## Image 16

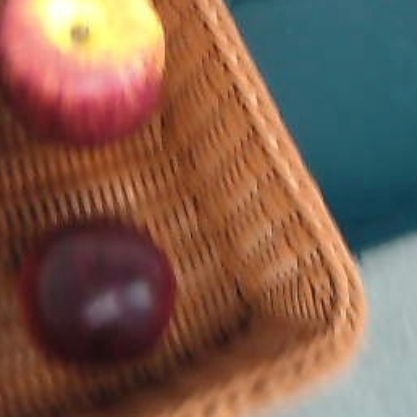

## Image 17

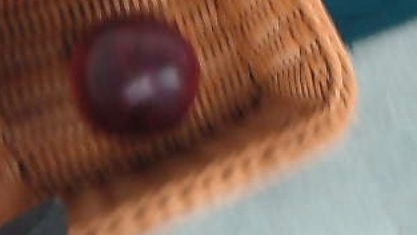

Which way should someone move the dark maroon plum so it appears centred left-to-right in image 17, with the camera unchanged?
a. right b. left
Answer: a.
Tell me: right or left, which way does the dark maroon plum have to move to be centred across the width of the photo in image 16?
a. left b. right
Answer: b.
